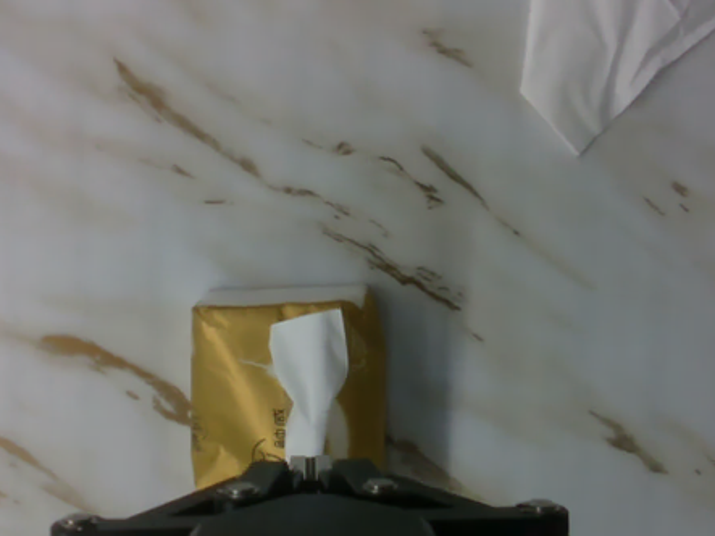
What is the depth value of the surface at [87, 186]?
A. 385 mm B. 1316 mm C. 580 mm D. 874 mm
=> A
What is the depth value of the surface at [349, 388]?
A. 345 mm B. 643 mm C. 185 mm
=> A
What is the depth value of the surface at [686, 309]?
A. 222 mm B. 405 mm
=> B
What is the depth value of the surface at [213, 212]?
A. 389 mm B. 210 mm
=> A
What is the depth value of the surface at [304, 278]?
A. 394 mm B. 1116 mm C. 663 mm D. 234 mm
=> A
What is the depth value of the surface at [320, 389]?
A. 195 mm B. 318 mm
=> B
